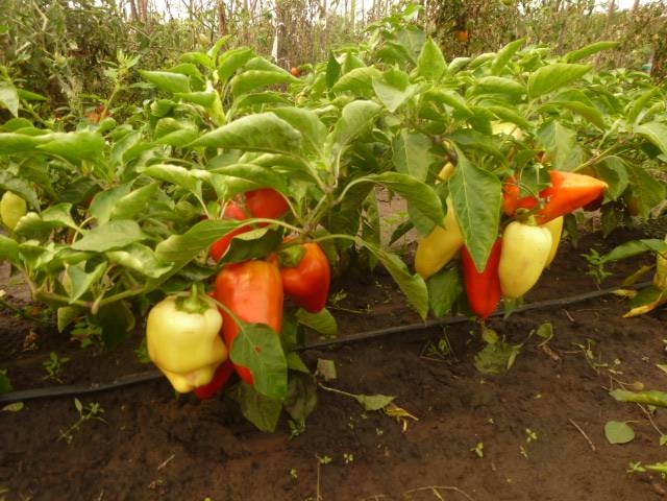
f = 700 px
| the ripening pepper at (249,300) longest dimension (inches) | 4.5 |
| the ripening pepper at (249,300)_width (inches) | 2.6 |
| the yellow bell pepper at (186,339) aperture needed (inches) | 2.7 |
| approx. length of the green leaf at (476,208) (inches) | 4.5 |
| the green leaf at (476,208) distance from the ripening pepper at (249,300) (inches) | 9.3 |
